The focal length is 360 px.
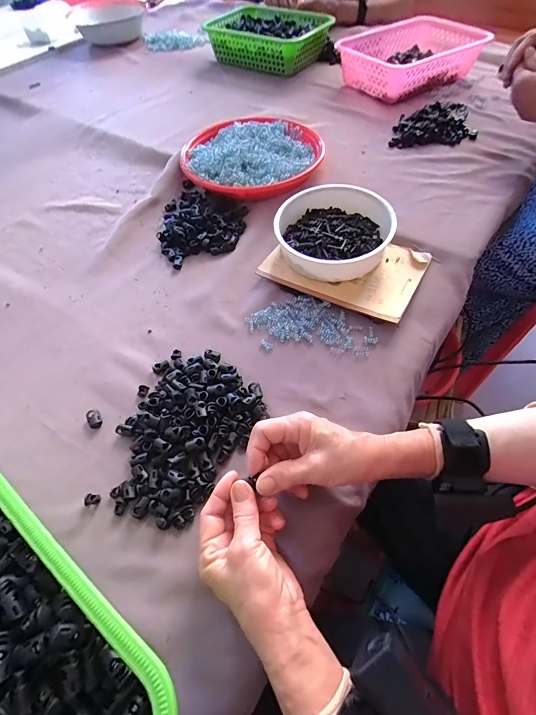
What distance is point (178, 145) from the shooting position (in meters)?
0.722

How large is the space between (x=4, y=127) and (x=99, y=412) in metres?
0.841

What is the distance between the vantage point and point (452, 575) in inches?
14.46

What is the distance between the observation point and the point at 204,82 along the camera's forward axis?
888 mm

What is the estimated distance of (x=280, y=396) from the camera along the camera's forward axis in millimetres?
413

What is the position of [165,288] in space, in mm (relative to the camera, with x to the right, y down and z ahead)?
(-150, -100, 522)

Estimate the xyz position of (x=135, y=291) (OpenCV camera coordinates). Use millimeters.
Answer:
(-192, -97, 520)

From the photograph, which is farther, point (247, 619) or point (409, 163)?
point (409, 163)

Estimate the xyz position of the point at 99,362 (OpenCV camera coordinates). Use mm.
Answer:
(-211, 6, 448)

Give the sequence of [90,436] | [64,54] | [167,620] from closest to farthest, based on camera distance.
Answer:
[167,620], [90,436], [64,54]

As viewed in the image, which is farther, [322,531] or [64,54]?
[64,54]

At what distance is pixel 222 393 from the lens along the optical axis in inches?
15.82

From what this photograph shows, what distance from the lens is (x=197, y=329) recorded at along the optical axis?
0.473 m

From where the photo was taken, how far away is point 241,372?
432mm

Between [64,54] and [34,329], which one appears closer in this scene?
[34,329]

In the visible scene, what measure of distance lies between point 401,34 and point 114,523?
116.9 cm

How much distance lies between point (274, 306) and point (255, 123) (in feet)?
1.387

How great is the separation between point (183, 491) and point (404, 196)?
563 mm

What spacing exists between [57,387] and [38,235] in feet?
1.066

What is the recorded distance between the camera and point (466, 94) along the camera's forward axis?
32.81 inches

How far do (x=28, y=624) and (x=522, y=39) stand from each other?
1.069m

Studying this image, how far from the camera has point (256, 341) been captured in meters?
0.459

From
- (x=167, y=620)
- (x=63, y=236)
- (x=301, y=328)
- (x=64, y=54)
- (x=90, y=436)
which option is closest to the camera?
(x=167, y=620)
